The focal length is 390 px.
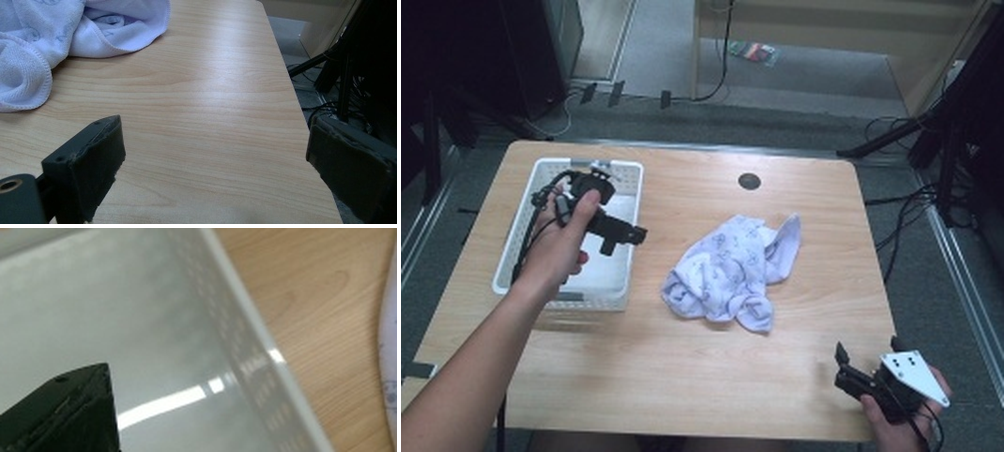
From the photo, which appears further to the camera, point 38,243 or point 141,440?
point 38,243

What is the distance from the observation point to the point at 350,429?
8.72 inches

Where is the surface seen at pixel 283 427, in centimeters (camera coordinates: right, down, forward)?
(4.1, 4.3, 18.1)

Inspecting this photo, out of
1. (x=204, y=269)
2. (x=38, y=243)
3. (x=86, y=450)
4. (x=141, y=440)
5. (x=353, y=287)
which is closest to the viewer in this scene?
(x=86, y=450)

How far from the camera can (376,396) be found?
0.743 ft

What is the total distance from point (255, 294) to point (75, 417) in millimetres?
195

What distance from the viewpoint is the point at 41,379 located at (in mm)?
248

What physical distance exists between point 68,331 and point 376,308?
19.8 centimetres

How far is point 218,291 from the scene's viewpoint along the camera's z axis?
196 millimetres

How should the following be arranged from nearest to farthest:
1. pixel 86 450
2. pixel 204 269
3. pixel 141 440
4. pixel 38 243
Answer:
pixel 86 450
pixel 204 269
pixel 141 440
pixel 38 243

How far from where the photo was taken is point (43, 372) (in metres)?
0.249

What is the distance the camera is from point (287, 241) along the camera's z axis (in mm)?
266

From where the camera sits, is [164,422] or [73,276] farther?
[73,276]

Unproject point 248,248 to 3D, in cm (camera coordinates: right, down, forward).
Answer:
(3.5, -6.2, 26.7)

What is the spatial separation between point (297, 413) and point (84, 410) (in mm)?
96

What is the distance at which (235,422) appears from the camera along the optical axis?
229 mm

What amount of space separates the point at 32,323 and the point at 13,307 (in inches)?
0.65

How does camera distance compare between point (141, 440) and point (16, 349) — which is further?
point (16, 349)

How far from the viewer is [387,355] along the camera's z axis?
0.742 feet

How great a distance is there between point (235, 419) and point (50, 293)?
0.464 feet

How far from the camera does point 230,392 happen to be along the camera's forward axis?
0.235m

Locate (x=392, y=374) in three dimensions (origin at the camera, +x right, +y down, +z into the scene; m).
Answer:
(0.119, 0.021, 0.221)

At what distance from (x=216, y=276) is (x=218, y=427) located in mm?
93
